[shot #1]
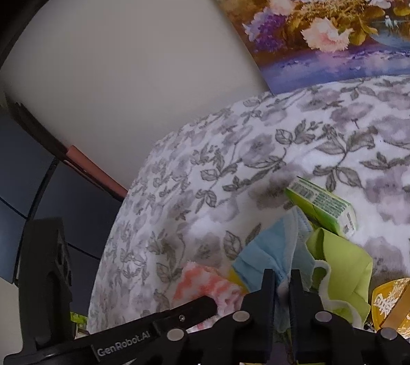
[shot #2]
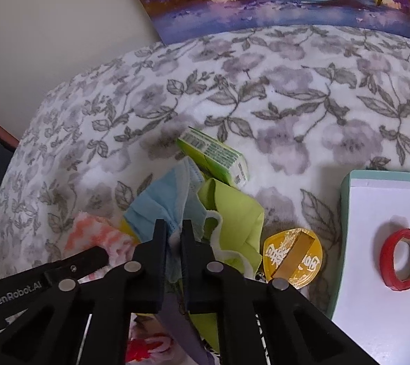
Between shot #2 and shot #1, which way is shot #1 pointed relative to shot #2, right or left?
left
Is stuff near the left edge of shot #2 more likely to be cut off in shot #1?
no
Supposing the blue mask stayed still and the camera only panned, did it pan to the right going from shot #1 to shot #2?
yes
